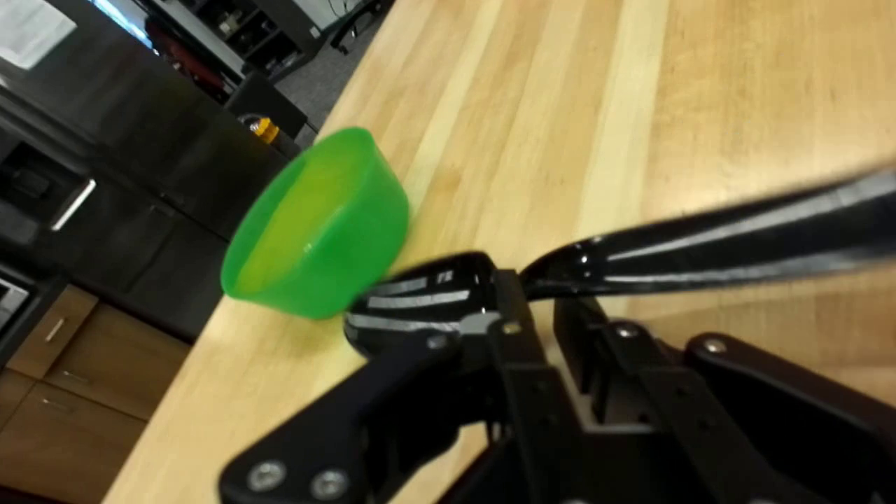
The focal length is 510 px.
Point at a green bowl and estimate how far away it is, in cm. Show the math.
Position in the image: (364, 246)
Edges: (245, 300), (390, 170)
Size in pixels = sqrt((390 - 245)^2 + (300 - 170)^2) = 195 px
Physical size ≈ 10.4 cm
Distance from the camera = focal length * physical size / size in pixels = 510 * 10.4 / 195 = 27.2 cm
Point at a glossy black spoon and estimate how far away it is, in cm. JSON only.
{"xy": [413, 302], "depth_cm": 18.2}
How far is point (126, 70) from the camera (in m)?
2.064
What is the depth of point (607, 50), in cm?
27.0
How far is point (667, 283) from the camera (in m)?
0.133
